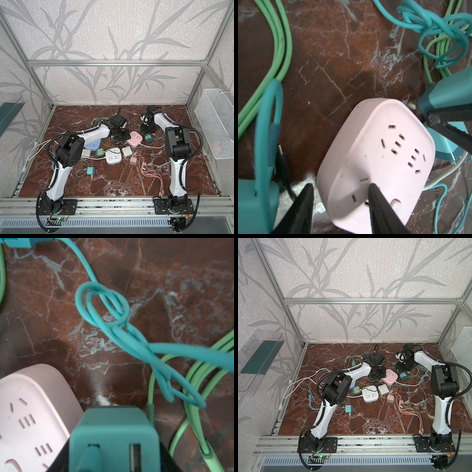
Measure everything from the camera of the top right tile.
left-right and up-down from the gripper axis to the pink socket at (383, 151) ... Right 0.03m, up 0.02m.
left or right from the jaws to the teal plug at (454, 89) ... Right.
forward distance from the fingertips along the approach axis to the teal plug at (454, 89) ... 0.04m.
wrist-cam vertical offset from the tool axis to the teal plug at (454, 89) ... Up 0.06m.
